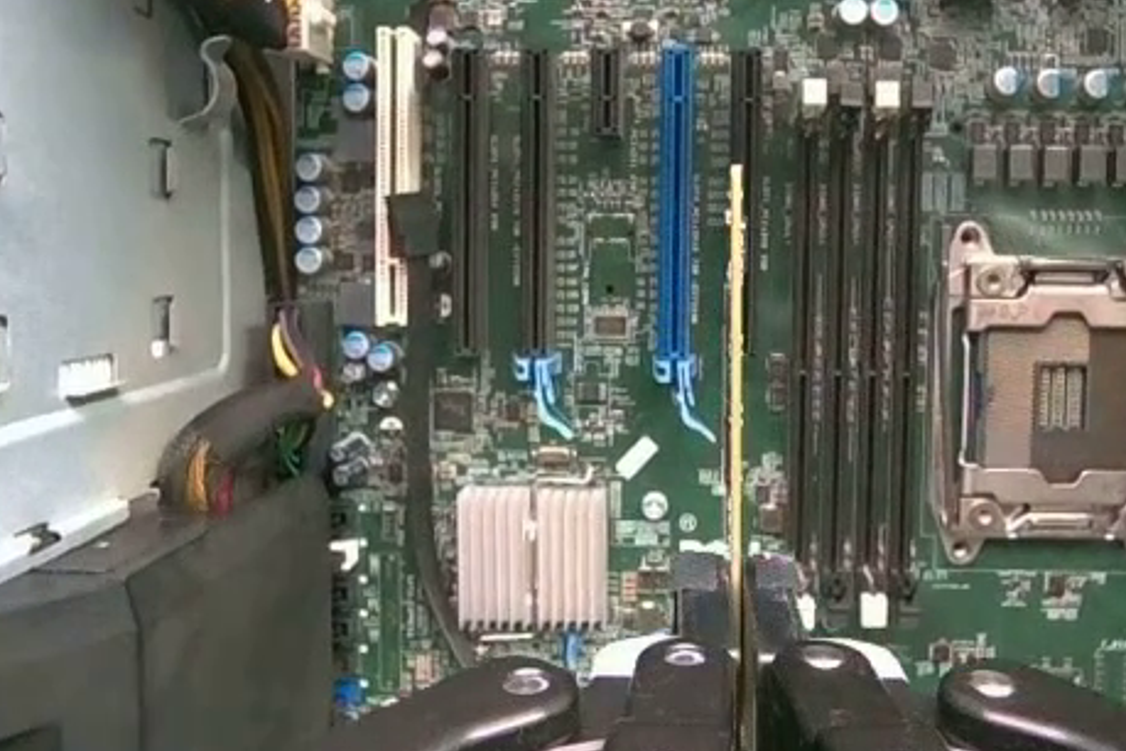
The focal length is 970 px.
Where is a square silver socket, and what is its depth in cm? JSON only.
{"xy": [1065, 398], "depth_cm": 28.8}
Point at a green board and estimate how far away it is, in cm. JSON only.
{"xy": [604, 278], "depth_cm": 29.2}
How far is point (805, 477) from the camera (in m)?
0.29
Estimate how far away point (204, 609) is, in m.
0.20
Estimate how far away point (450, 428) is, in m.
0.29
